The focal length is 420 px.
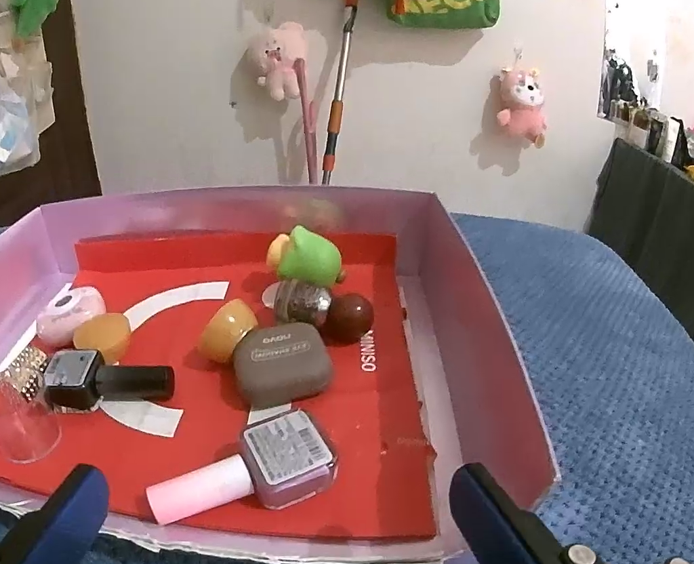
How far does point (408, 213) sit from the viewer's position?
0.286m

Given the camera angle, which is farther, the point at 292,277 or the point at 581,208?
the point at 581,208

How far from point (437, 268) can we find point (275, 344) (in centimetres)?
11.3

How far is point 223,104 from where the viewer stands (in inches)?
47.73

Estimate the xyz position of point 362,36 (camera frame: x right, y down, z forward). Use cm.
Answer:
(7.5, -74.2, 109.7)

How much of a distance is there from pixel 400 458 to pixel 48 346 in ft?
0.740

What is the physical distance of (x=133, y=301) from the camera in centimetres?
26.8

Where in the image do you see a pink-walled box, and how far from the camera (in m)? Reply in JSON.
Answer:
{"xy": [487, 325], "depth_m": 0.169}

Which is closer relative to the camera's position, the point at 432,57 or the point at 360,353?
the point at 360,353

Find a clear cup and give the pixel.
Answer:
[19, 420]

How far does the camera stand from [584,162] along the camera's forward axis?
1.279m

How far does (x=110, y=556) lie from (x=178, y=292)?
0.193m

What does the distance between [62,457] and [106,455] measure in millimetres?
25

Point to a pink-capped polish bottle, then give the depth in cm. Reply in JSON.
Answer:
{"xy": [257, 471], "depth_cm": 14.2}

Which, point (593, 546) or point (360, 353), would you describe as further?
point (360, 353)

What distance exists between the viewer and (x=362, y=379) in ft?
0.707

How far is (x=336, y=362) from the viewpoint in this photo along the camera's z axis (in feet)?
0.739

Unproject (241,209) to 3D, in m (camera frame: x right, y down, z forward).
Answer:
(-0.073, -0.052, 0.285)

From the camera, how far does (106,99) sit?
1.159 metres

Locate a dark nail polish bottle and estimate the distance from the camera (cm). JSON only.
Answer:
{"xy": [108, 383], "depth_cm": 18.3}

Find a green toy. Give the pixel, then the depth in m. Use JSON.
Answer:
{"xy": [308, 257], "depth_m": 0.253}

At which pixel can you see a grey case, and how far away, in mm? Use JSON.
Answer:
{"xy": [284, 363], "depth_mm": 198}

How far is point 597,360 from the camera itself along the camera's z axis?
0.245 meters
